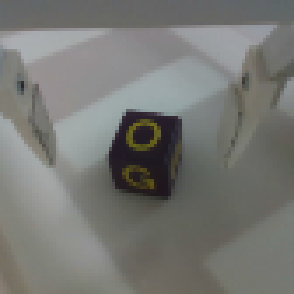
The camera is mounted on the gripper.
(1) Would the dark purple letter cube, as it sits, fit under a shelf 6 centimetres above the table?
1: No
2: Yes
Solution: 2
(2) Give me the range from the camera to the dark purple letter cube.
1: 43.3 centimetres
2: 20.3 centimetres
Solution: 2
